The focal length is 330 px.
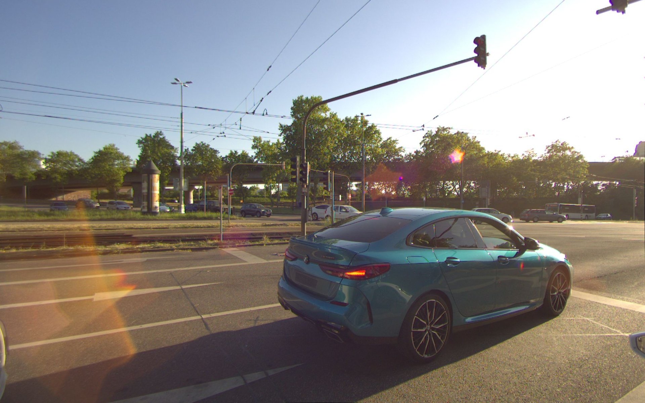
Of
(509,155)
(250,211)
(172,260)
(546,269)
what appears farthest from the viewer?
(509,155)

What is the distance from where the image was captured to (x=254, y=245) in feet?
37.7

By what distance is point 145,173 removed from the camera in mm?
30949

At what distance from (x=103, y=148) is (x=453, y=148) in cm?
7564

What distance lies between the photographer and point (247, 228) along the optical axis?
61.5ft

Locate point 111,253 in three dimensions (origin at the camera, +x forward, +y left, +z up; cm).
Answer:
(943, 608, -137)

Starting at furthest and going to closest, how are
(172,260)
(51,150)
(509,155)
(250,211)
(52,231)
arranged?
1. (51,150)
2. (509,155)
3. (250,211)
4. (52,231)
5. (172,260)

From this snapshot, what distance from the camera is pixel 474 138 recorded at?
7922 cm

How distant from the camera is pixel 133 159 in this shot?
230ft

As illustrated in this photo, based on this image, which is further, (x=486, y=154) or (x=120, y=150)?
(x=120, y=150)

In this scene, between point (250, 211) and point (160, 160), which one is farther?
point (160, 160)

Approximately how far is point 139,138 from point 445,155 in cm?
6384

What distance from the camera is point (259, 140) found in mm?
54483

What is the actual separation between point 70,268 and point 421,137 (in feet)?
245

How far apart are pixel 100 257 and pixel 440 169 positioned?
68183 millimetres

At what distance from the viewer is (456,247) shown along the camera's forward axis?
3.55 metres

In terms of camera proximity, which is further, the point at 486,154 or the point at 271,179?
the point at 486,154

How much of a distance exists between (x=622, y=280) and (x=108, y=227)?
865 inches

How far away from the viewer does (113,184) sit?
76.5 m

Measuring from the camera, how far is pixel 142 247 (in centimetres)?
1025

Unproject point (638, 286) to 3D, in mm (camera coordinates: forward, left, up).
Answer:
(6215, -5889, -1501)

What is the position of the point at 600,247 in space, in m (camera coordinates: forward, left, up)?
(11.73, -9.76, -1.48)

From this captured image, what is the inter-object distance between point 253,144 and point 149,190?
82.7 feet
